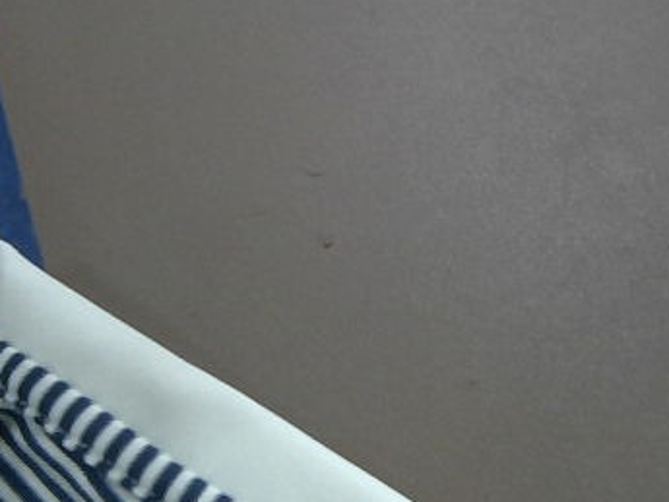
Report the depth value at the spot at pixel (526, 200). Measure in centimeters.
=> 21.8
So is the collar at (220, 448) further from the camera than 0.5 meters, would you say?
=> no
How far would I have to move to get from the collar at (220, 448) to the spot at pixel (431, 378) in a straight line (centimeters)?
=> 4.9
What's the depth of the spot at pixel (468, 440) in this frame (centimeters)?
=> 19.4
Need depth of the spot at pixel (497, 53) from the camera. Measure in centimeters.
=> 24.1
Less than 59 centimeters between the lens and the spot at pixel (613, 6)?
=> yes
